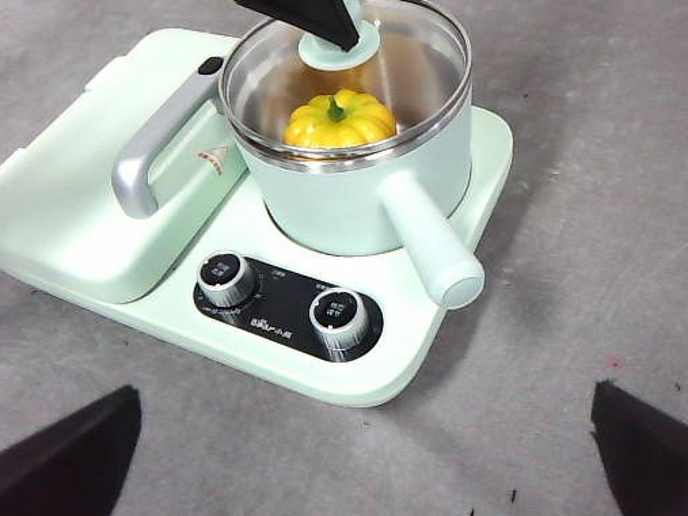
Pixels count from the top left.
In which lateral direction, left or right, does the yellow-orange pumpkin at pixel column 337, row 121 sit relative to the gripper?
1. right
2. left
2
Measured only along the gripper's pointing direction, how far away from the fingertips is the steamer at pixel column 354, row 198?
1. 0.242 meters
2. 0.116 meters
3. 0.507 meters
1
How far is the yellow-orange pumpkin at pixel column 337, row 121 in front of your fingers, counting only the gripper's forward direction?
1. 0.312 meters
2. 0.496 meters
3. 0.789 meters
1
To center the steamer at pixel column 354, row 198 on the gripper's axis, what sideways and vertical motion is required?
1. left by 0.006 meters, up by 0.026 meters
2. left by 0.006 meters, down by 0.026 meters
2
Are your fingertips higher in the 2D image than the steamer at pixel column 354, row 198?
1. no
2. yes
1
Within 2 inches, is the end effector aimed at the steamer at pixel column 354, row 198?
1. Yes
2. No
1
